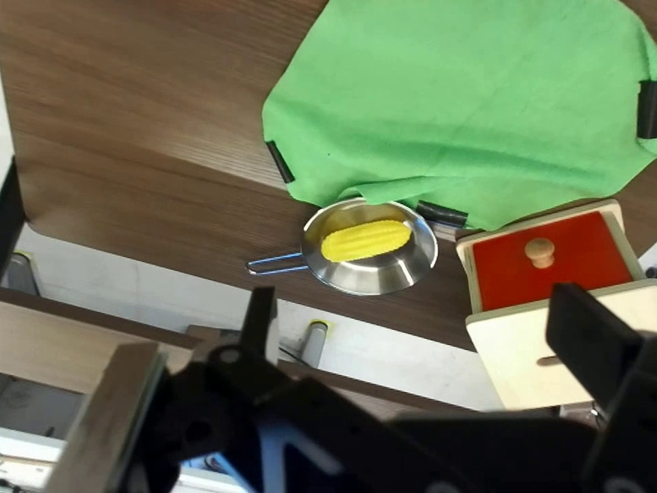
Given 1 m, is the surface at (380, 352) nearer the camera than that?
No.

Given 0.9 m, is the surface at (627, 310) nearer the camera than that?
Yes.

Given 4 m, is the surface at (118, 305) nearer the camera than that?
Yes.

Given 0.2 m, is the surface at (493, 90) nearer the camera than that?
No.

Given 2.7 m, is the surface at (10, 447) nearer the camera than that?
Yes.

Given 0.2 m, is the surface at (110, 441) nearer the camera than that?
Yes.

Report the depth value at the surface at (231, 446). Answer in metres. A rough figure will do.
The depth is 0.11 m.

